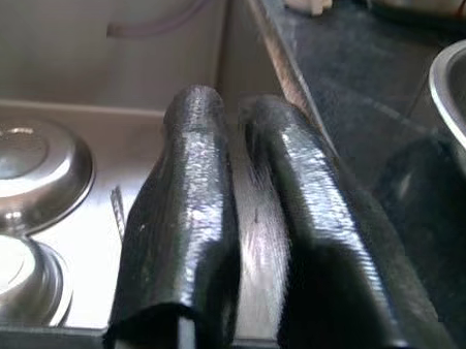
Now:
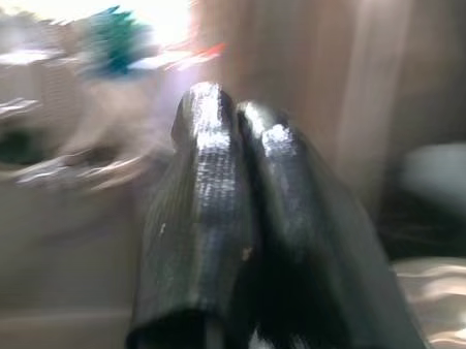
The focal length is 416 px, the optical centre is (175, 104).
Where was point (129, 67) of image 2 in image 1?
out of view
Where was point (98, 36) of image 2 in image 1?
out of view
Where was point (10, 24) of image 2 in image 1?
out of view
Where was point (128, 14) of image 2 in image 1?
out of view
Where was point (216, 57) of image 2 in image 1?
out of view
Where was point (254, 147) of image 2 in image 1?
on the gripper
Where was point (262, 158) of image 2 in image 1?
on the gripper
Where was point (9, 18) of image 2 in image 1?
out of view
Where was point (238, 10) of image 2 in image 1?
out of view
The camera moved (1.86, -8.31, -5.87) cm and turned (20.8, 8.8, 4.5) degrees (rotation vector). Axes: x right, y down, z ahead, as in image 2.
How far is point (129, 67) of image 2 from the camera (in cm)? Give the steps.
Match in image 1: out of view, so can't triangulate
Estimated depth ≈ 43.8 cm
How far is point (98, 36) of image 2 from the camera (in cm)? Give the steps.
Match in image 1: out of view, so can't triangulate
Estimated depth ≈ 43.8 cm
